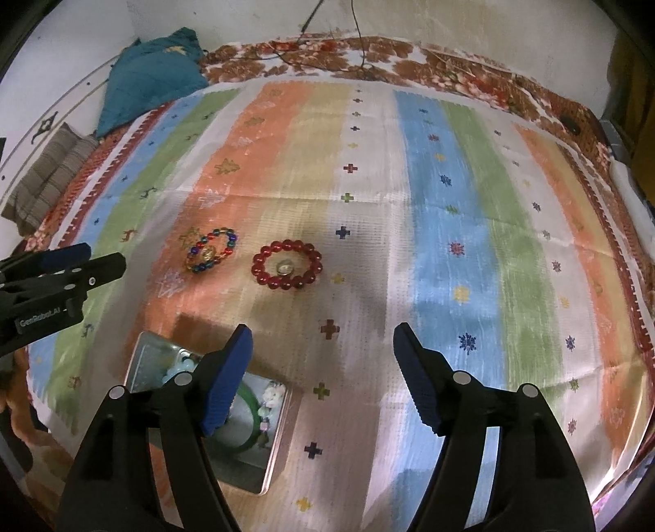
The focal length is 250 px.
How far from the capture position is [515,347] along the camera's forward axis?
0.697ft

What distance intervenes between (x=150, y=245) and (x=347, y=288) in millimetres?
270

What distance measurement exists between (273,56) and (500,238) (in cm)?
80.9

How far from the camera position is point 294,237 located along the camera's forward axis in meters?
0.290

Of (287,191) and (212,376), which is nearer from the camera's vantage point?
(212,376)

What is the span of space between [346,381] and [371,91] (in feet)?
1.893

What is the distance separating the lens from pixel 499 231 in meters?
0.284

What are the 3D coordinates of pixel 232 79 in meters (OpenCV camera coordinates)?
(-0.272, -0.543, 0.540)

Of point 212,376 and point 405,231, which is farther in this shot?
point 405,231

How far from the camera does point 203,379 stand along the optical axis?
0.078 m

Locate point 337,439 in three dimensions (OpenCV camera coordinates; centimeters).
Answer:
(0.9, 14.6, 17.9)

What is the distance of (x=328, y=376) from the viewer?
8.23 inches

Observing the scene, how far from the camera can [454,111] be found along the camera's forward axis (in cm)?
44.3

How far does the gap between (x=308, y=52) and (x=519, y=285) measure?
83.2 centimetres

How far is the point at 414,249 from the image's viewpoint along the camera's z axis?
27.2 cm

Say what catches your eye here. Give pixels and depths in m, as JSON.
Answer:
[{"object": "striped cloth", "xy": [450, 205], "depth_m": 0.302}]

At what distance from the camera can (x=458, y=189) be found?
31.8 cm

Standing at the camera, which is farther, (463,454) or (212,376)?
(212,376)
